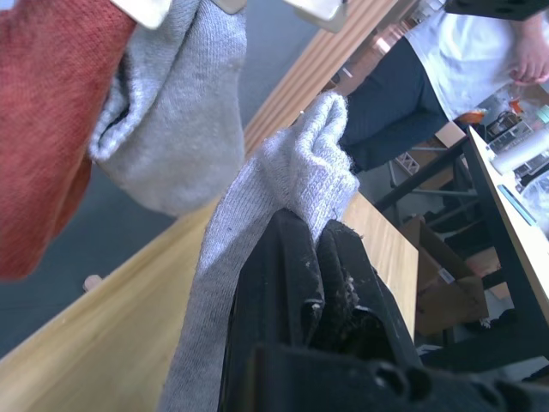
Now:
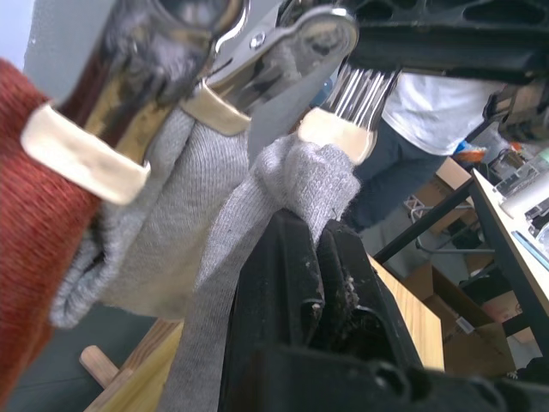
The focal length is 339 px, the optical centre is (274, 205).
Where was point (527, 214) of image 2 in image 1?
[516, 171]
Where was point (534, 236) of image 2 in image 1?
[520, 192]
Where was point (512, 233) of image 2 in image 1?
[499, 187]
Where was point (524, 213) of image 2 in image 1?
[513, 170]
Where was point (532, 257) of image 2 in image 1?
[516, 212]
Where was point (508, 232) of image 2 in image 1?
[495, 187]
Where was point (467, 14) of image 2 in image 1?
out of view
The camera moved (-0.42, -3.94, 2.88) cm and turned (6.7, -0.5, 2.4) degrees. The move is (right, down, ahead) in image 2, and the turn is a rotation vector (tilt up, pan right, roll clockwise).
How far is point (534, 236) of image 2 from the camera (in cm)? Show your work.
In image 1: (520, 192)
Lens distortion: too large to triangulate
Depth ≈ 93.7 cm
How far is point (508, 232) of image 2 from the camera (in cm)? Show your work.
In image 1: (495, 187)
Lens distortion: small
Corrected for the turn = (495, 187) rotated by (-6.7, 0.5, -2.4) degrees = (499, 217)
Shift in y = 217 - 232 = -15 px
Pixels from centre = 217 - 205 = 12 px
Depth = (focal length * move down - pixels from centre * move ahead) / shift = (339 * (-3.94) - 12 * 2.88) / (-15) = (-1335.66 - 34.56) / (-15) = -1370.22 / (-15) = 91.3 cm
